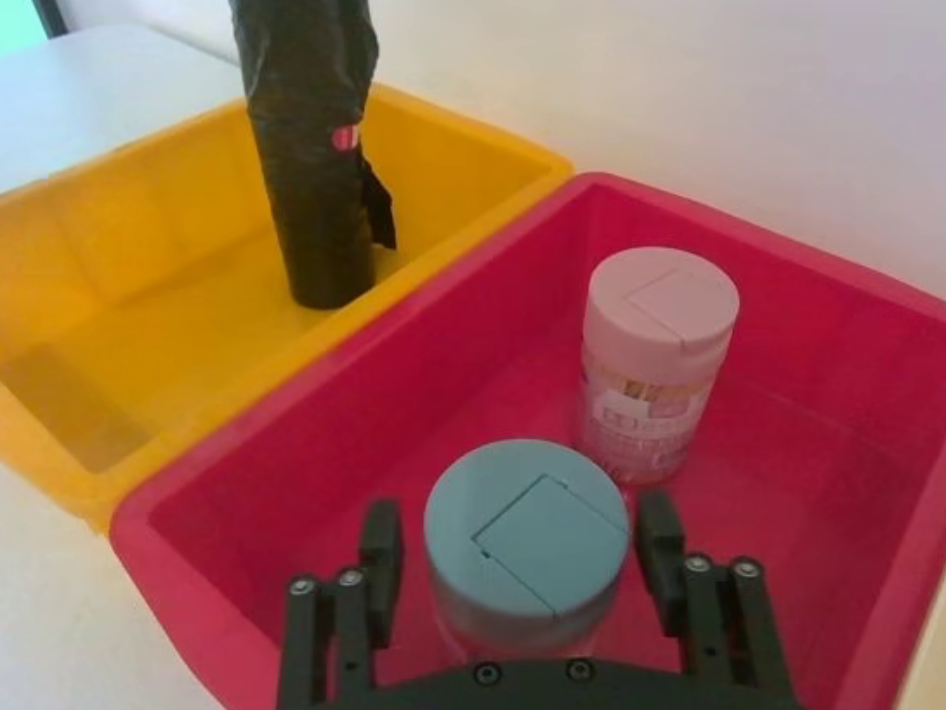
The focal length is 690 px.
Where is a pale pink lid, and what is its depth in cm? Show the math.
Position in the image: (658, 304)
Endpoints: (586, 305), (731, 325)
Apparent size = sqrt((731 - 586)^2 + (325 - 305)^2) = 146 px
Real size ≈ 4.5 cm
Depth = focal length * real size / apparent size = 690 * 4.5 / 146 = 21.3 cm
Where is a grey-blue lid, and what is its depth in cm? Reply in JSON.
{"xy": [526, 542], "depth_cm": 15.5}
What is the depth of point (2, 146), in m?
0.43
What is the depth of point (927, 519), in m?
0.17
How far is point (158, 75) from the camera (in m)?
0.51
